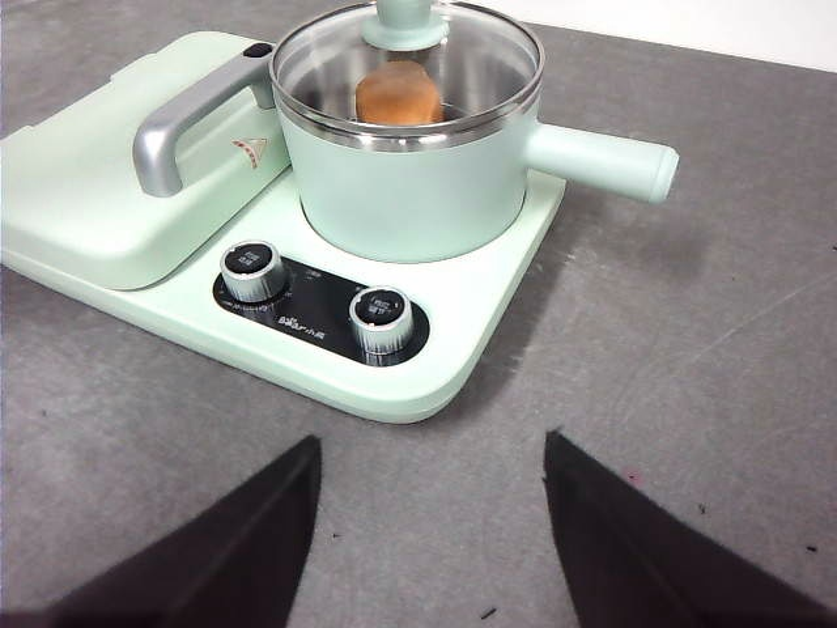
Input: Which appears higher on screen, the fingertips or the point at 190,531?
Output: the fingertips
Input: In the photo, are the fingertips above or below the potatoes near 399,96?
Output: below
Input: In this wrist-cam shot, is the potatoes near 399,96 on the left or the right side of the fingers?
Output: left
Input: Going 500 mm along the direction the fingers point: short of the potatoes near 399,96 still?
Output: no
